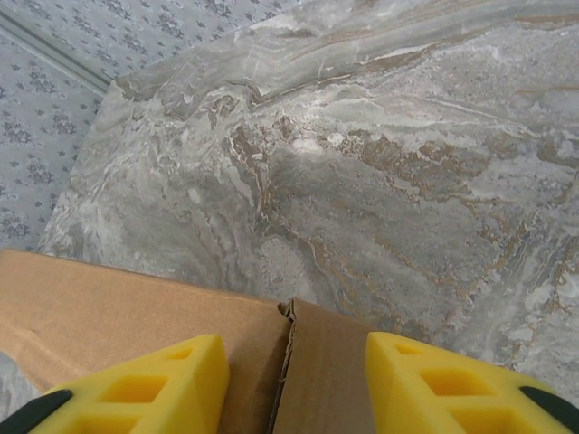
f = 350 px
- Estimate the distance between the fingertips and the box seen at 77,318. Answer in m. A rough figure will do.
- 0.11 m, roughly.
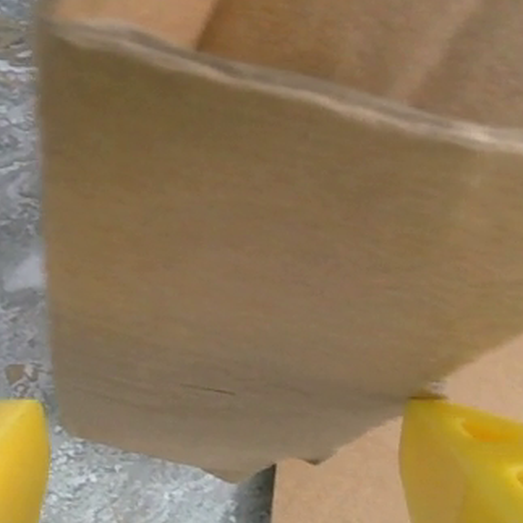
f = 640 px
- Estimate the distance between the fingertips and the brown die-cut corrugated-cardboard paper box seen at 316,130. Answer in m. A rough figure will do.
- 0.06 m, roughly.
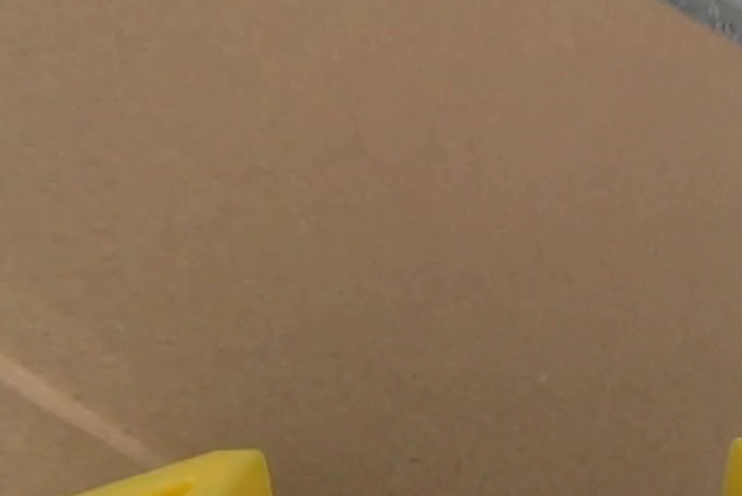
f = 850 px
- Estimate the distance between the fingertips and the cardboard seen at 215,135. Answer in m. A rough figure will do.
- 0.08 m, roughly.
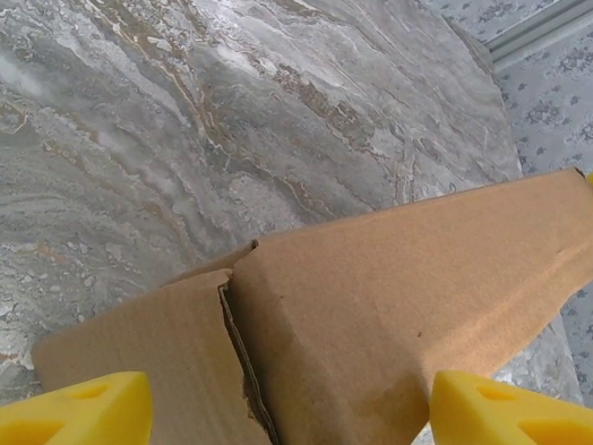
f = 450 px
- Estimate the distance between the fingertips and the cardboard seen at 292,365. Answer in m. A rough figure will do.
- 0.01 m, roughly.
